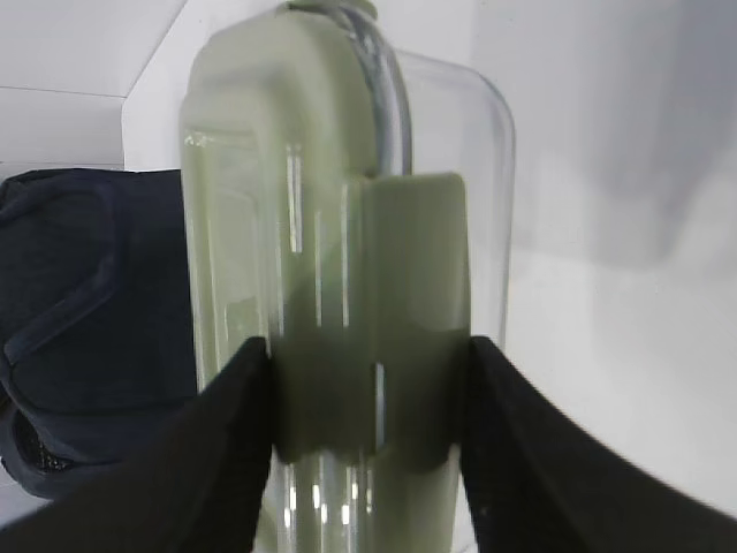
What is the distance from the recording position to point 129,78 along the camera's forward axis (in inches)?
33.76

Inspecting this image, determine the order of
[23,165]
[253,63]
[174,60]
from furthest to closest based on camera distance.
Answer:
[23,165] → [174,60] → [253,63]

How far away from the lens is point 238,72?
11.8 cm

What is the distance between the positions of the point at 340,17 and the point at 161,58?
2.370 ft

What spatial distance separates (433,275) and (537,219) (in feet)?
0.48

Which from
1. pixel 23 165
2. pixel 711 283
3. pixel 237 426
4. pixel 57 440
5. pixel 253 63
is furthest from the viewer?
pixel 23 165

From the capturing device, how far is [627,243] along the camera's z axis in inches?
7.87

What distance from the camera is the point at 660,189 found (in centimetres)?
18.9

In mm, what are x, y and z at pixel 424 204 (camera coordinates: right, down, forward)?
(9, -8, 94)

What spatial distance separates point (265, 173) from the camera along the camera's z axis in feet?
0.35

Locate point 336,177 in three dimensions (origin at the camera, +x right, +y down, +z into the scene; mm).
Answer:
(-6, -13, 92)

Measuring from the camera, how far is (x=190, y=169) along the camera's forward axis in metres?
0.15

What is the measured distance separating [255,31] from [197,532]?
0.302 ft

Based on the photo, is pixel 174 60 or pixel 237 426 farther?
pixel 174 60

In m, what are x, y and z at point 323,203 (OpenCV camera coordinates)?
(-0.008, -0.009, 0.094)

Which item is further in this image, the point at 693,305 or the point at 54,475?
the point at 54,475

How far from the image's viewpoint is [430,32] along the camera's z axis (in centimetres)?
27.9

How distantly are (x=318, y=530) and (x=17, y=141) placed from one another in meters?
1.22

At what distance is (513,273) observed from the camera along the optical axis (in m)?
0.24

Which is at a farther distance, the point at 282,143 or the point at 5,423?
the point at 5,423

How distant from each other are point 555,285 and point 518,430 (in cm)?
15.4

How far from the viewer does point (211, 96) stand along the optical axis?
131 mm

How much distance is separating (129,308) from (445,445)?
13.58 inches
